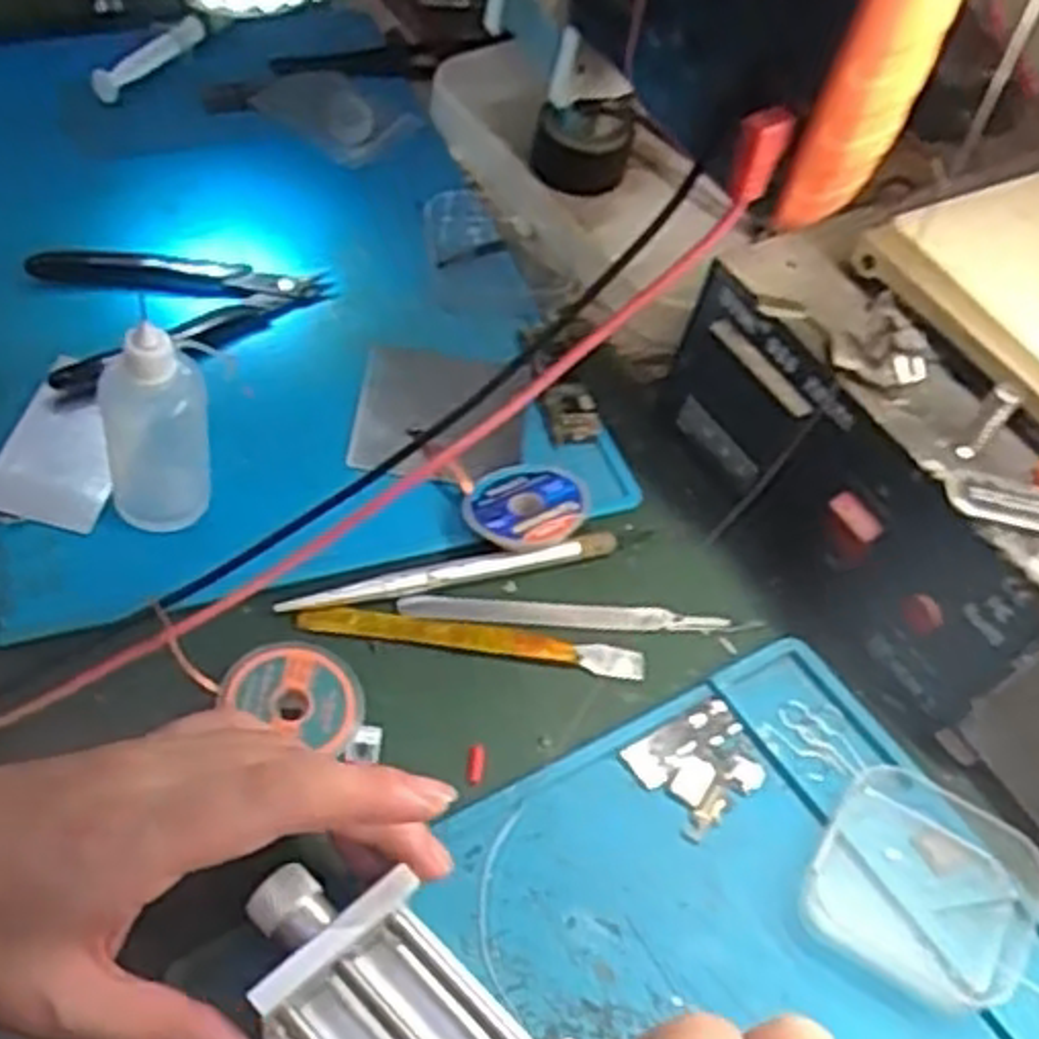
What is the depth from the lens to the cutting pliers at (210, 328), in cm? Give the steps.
Opposite edges: (25, 261), (330, 293)
Real size across the view ≈ 12.7 cm
Size in the image = sqrt((330 - 25)^2 + (293 - 261)^2) = 307 px
Focal length ≈ 1170 px
Depth = focal length * real size / size in the image = 1170 * 12.7 / 307 = 48.4 cm
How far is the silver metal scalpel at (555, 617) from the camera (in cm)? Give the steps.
Opposite edges: (393, 607), (761, 626)
Real size across the view ≈ 13.3 cm
Size in the image = sqrt((761 - 393)^2 + (626 - 607)^2) = 368 px
Depth = focal length * real size / size in the image = 1170 * 13.3 / 368 = 42.3 cm
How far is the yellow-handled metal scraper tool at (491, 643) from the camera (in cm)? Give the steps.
Opposite edges: (298, 614), (643, 664)
Real size across the view ≈ 12.4 cm
Size in the image = sqrt((643 - 298)^2 + (664 - 614)^2) = 349 px
Depth = focal length * real size / size in the image = 1170 * 12.4 / 349 = 41.6 cm
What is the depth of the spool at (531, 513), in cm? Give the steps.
Opposite edges: (460, 508), (588, 508)
Real size across the view ≈ 4.8 cm
Size in the image = 588 - 460 = 128 px
Depth = focal length * real size / size in the image = 1170 * 4.8 / 128 = 43.9 cm
